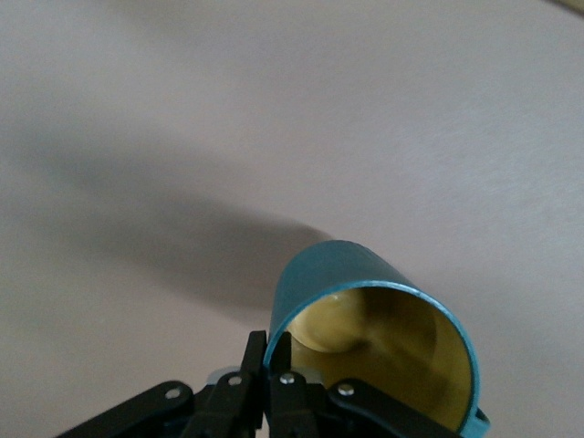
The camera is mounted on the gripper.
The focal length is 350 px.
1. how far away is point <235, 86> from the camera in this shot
9.8 inches
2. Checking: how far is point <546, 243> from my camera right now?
10.2 inches
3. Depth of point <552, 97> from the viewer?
9.4 inches
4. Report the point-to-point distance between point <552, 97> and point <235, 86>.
8.6 inches
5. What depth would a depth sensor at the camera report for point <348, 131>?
9.8 inches
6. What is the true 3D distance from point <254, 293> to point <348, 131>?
5.5 inches
